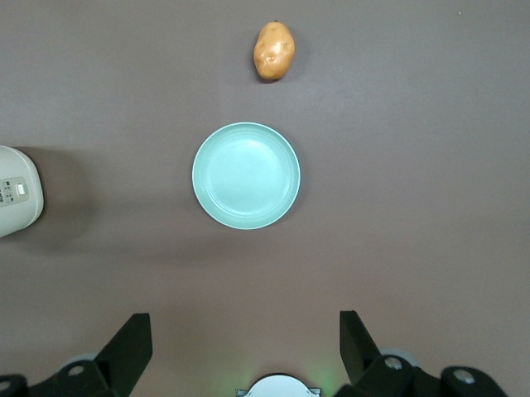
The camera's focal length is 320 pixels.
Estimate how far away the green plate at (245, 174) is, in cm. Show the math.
Physical size: about 19.7 cm
Edges: (192, 175), (300, 175)
Apparent size = 300 - 192 = 108 px
Distance from the camera = focal length * physical size / apparent size = 320 * 19.7 / 108 = 58.4 cm
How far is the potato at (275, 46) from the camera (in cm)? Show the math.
Physical size: about 9.2 cm
Edges: (265, 79), (283, 23)
Apparent size = sqrt((283 - 265)^2 + (79 - 23)^2) = 59 px
Distance from the camera = focal length * physical size / apparent size = 320 * 9.2 / 59 = 49.9 cm
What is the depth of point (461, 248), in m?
0.637
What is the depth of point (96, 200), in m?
0.617
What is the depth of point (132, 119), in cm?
58.9
